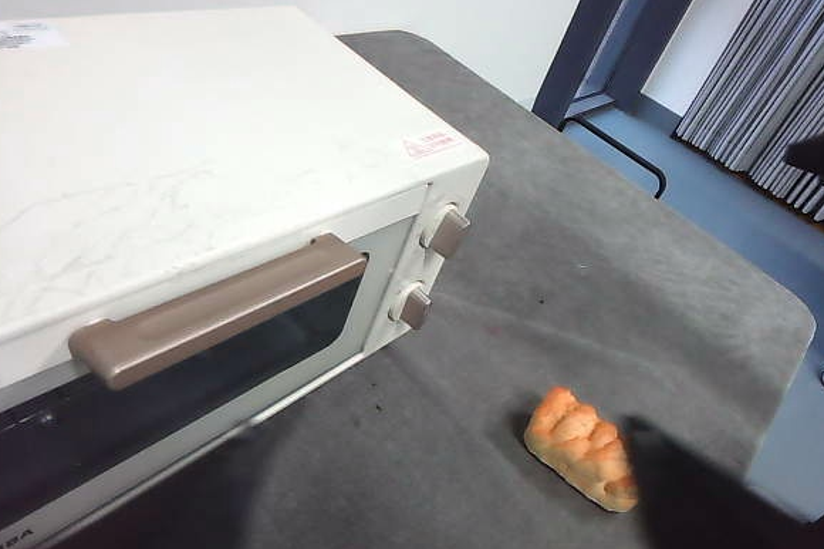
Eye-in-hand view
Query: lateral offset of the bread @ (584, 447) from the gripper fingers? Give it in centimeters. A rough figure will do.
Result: 11 cm to the right, roughly.
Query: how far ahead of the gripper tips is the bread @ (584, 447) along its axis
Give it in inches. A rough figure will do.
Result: 13 in or so.
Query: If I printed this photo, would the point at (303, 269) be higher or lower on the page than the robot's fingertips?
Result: In the photo, the point at (303, 269) appears higher than the robot's fingertips.
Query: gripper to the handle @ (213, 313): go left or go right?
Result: Left, as far as I can tell.
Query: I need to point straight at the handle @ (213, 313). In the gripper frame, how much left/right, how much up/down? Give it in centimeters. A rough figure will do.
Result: You'd move 10 cm to the left and 4 cm down.
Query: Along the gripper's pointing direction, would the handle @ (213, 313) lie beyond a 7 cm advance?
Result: yes
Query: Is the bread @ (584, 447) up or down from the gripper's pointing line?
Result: In gripper coordinates, pointing straight at the bread @ (584, 447) requires the gripper to move down.
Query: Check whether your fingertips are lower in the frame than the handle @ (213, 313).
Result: Yes.
